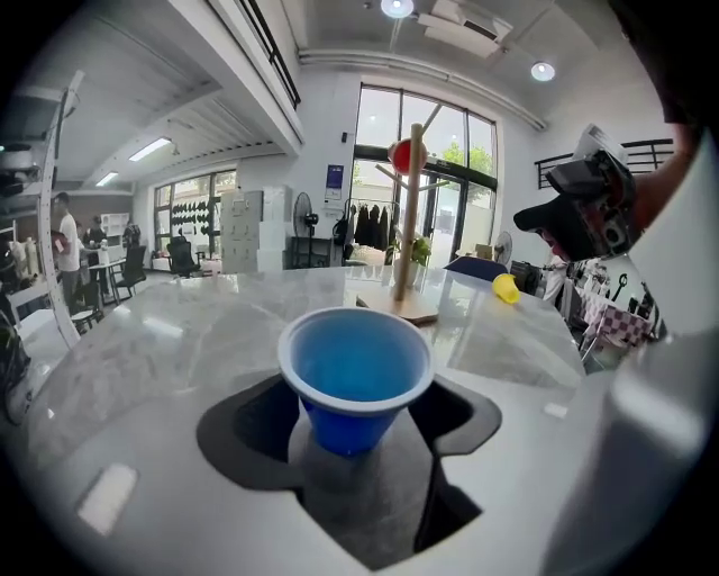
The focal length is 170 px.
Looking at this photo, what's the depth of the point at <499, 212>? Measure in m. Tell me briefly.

Measured from the camera, the point at <499, 212> is 3.13 metres away.

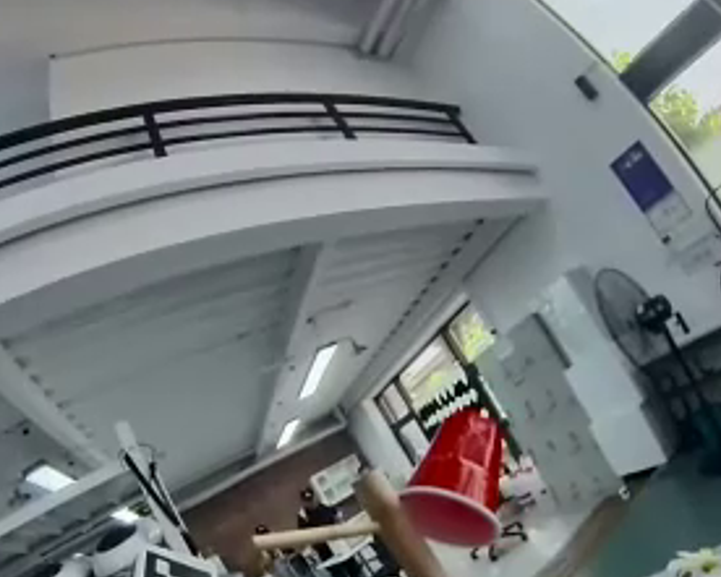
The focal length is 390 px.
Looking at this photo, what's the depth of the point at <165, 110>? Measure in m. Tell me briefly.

Measured from the camera, the point at <165, 110> is 2.62 metres away.

